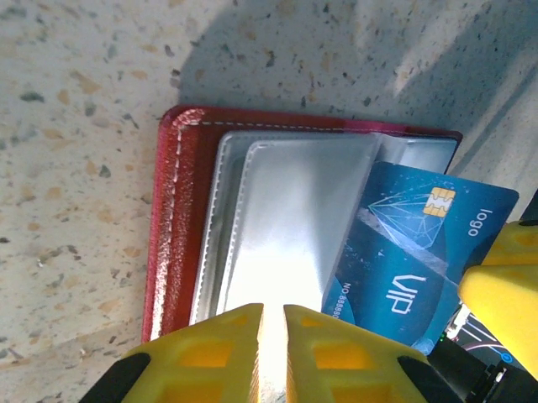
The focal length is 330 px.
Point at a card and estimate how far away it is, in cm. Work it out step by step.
Pixel: (424, 226)
Edge pixels: (352, 224), (464, 270)
Apparent size = √((464 − 352)² + (270 − 224)²) = 121 px
Physical size ≈ 4.8 cm
Distance = focal length × physical size ÷ apparent size = 330 × 4.8 ÷ 121 = 13.1 cm
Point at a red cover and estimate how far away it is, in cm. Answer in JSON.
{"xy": [191, 130], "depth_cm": 6.5}
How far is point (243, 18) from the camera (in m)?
0.068
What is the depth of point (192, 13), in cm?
6.1
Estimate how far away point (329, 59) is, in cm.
8.9
